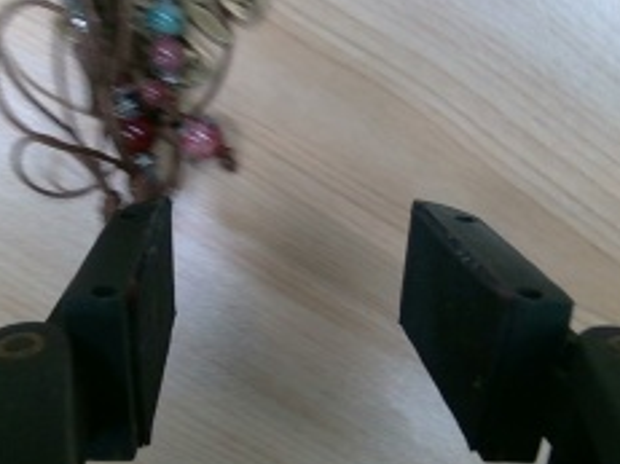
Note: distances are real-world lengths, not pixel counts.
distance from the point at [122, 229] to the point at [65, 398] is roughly 35 millimetres
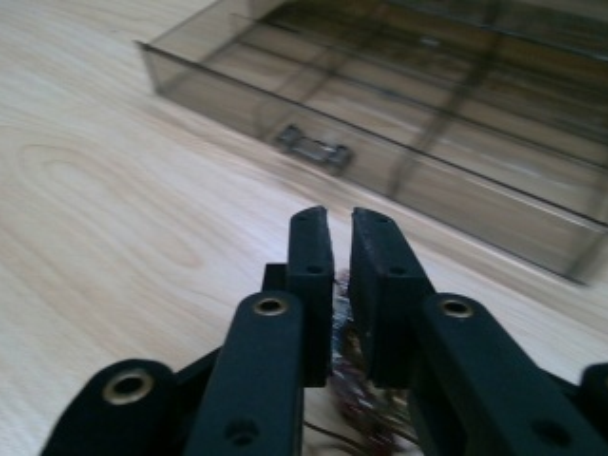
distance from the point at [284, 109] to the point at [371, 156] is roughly 43 millimetres
